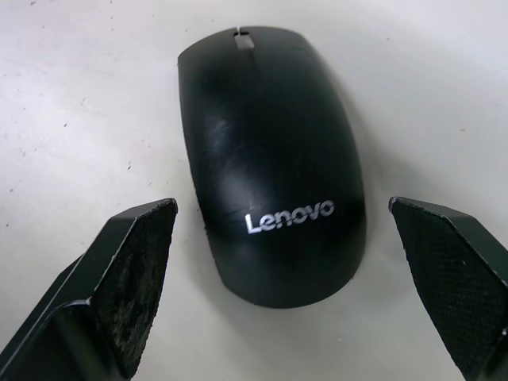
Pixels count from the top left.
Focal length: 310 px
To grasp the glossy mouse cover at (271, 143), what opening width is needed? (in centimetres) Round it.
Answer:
approximately 6 cm
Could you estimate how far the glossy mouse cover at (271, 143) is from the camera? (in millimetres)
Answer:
approximately 101 mm
